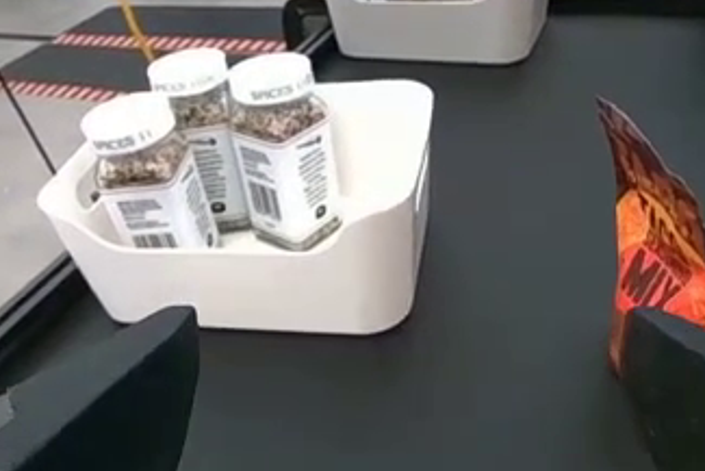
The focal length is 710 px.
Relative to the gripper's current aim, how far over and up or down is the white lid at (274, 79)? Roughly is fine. Translate 5 cm left and 0 cm up.
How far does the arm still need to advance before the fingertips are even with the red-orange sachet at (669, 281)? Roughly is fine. About 16 cm along the axis.
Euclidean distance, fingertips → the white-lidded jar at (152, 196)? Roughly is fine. 28 cm in a straight line.
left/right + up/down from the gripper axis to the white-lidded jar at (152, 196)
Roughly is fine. To line the gripper up with the white-lidded jar at (152, 196) in its own frame, it should move 11 cm left and 5 cm down.
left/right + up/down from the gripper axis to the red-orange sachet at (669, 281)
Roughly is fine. The gripper should go 12 cm right and 6 cm down.
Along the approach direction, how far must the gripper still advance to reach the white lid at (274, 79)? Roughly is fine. Around 28 cm to go.
